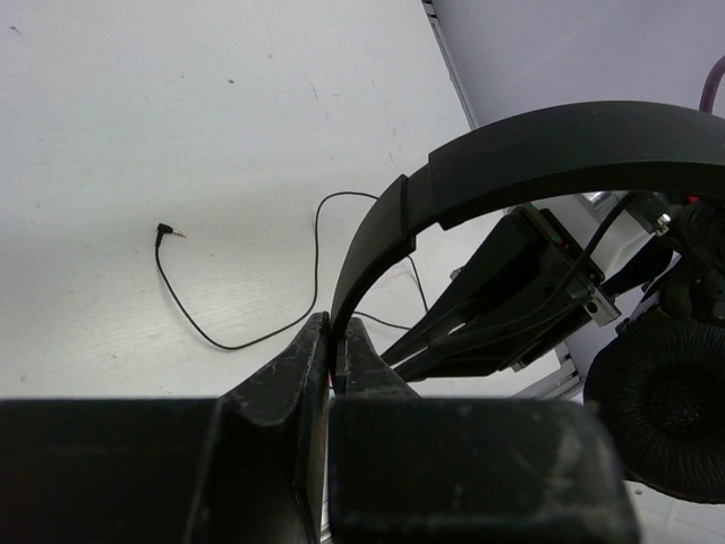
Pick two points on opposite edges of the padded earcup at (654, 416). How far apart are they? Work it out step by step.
Physical span ≈ 6.6 cm
Edge pixels: (654, 312), (654, 489)
Span in the image = 489 - 312 = 177 px
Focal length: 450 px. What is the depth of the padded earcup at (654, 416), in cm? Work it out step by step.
Distance = focal length · physical span / span in the image = 450 · 6.6 / 177 = 16.8 cm
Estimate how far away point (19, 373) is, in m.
0.36
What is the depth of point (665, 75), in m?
0.56
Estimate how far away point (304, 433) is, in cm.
7.6
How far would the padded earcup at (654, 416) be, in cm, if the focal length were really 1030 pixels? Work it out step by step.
Distance = focal length · physical span / span in the image = 1030 · 6.6 / 177 = 38.4 cm
